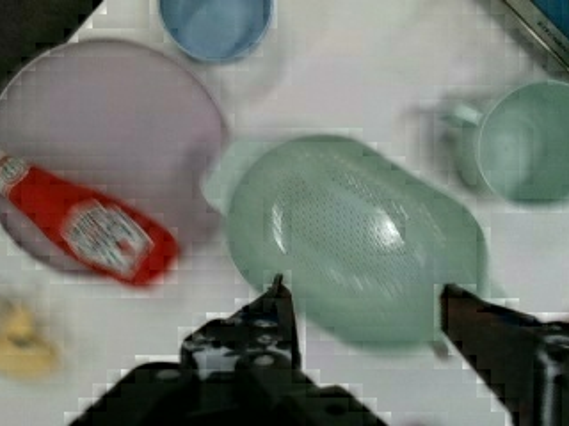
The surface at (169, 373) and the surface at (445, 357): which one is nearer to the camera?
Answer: the surface at (169, 373)
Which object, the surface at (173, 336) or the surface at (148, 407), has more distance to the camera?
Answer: the surface at (173, 336)
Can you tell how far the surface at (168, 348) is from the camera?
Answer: roughly 57.7 cm
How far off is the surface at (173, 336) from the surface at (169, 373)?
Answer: roughly 49.5 cm
